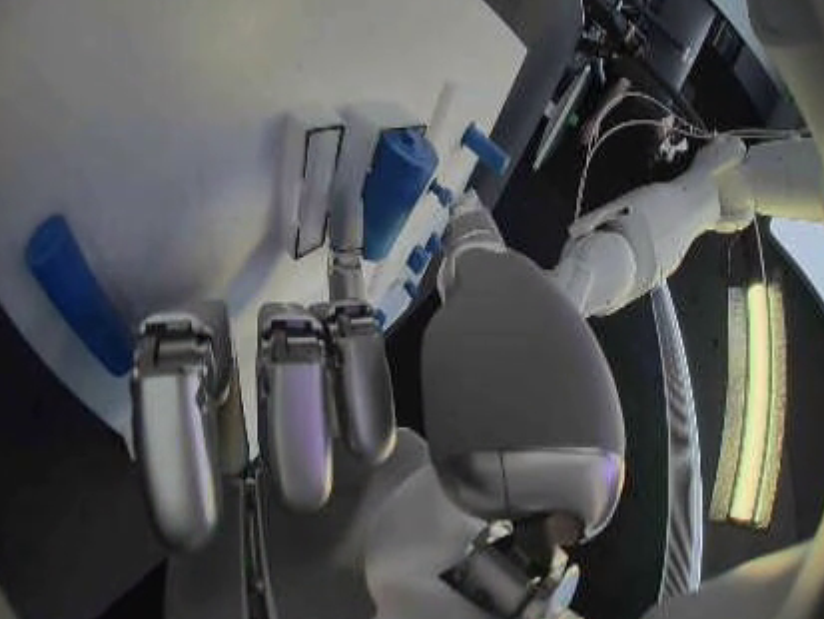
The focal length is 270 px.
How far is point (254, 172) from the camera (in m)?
0.093
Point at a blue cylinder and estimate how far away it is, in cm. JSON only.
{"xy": [404, 162], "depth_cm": 11.4}
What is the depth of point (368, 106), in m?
0.120
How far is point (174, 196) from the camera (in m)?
0.071
